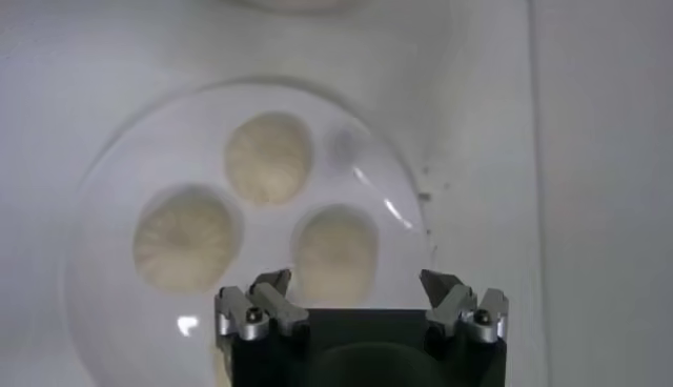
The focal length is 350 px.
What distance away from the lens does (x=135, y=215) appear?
0.30 meters

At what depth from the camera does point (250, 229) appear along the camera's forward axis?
0.31m

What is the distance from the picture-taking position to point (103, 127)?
30.3cm

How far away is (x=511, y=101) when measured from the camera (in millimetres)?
378

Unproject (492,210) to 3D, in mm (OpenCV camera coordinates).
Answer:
(162, 17, 365)

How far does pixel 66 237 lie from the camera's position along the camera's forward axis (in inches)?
11.46

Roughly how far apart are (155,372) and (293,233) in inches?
6.46

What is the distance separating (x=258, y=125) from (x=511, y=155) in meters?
0.27

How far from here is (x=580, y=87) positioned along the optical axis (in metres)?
0.38

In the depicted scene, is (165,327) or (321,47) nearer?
(165,327)

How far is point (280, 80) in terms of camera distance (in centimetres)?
33.2

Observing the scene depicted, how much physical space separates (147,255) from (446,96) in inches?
12.89

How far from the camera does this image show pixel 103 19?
0.31 m

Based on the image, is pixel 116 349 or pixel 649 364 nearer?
pixel 116 349

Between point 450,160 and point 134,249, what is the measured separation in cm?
31.2

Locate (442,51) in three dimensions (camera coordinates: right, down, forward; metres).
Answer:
(0.109, -0.154, 0.368)

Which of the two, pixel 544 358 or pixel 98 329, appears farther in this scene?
pixel 544 358

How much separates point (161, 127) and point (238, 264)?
0.14 meters

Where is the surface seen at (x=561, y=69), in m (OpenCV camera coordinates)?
(0.252, -0.142, 0.389)

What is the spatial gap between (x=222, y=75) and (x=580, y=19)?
391mm

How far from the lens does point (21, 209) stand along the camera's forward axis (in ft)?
0.94
